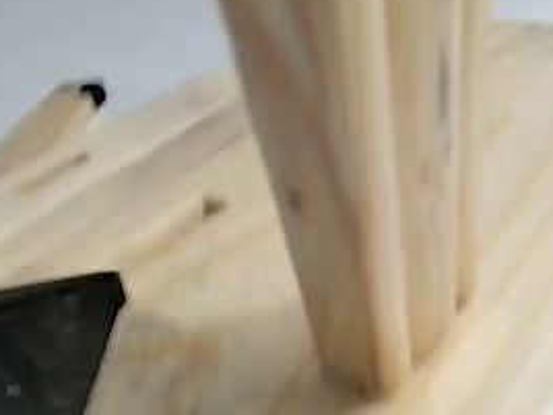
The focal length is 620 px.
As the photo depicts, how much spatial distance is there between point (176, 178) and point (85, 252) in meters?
0.04

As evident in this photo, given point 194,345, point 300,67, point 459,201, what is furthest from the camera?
point 194,345

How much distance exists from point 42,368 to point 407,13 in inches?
2.49

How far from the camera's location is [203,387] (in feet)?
0.42

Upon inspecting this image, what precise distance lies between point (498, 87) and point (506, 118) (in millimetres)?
27

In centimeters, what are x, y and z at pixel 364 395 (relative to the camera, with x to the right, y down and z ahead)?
(1.6, 3.5, 11.5)

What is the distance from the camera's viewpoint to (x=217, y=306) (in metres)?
0.15

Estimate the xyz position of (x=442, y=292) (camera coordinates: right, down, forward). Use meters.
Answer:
(0.031, 0.016, 0.113)

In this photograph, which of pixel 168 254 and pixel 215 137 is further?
pixel 215 137

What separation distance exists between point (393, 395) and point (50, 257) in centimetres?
11.7

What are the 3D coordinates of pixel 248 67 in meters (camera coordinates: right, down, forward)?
(-0.003, -0.019, 0.089)

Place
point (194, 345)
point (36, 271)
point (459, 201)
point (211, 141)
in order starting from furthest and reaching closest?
point (211, 141)
point (36, 271)
point (194, 345)
point (459, 201)

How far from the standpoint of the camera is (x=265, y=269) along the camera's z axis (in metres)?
0.16

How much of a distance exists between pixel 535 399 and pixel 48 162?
0.640 ft

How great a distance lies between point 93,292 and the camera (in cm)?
9.1

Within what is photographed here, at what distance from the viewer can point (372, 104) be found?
3.29 inches

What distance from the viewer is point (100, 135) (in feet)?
0.86

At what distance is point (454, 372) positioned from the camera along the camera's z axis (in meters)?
0.11

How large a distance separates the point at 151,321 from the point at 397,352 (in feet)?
0.22

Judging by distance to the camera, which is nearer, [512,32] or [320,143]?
[320,143]

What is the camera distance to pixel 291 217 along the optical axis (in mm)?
102

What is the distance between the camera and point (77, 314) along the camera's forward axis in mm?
88

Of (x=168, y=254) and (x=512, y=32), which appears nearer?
(x=168, y=254)
